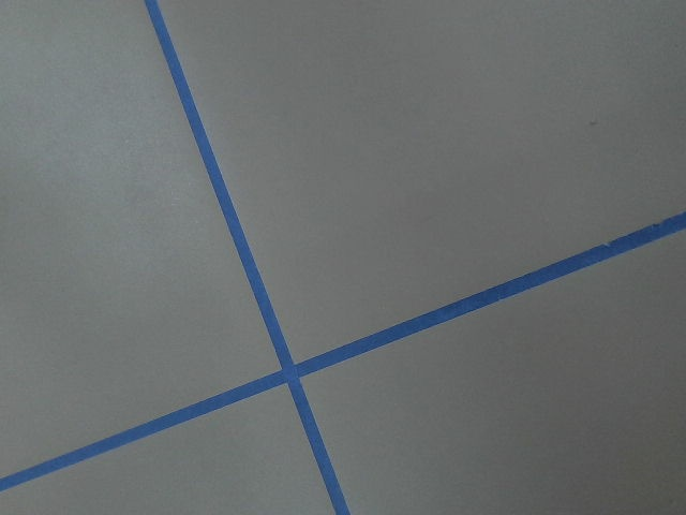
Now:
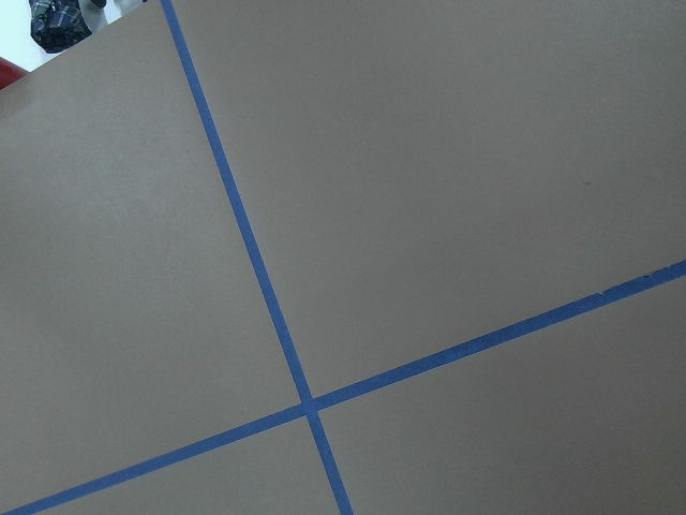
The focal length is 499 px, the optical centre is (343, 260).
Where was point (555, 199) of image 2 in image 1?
[557, 142]
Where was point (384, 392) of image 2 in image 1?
[370, 356]
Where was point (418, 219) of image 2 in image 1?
[407, 167]
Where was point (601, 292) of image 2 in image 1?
[607, 243]
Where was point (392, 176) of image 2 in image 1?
[378, 120]
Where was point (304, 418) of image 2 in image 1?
[285, 386]
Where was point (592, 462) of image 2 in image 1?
[594, 427]
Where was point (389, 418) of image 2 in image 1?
[376, 384]
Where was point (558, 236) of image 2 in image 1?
[560, 183]
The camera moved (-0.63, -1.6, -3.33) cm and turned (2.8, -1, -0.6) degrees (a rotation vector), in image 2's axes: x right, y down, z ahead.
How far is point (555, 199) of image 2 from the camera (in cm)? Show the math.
Same point in image 1: (557, 142)
Lens distortion: small
Without the rotation = (557, 142) rotated by (-2.8, 1, 0.6) degrees = (566, 169)
Shift in y = 169 - 199 = -30 px
Pixels from centre = 169 - 260 = -91 px
Depth = (focal length * move down - pixels from centre * move ahead) / shift = (499 * (-1.6) - (-91) * (-3.33)) / (-30) = (-798.4 - 303.03) / (-30) = -1101.43 / (-30) = 36.7 cm
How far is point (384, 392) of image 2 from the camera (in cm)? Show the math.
Same point in image 1: (370, 356)
Lens distortion: small
Without the rotation = (370, 356) rotated by (-2.8, 1, 0.6) degrees = (378, 382)
Shift in y = 382 - 392 = -10 px
Pixels from centre = 382 - 260 = 122 px
Depth = (focal length * move down - pixels from centre * move ahead) / shift = (499 * (-1.6) - 122 * (-3.33)) / (-10) = (-798.4 - (-406.26)) / (-10) = -392.14 / (-10) = 39.2 cm
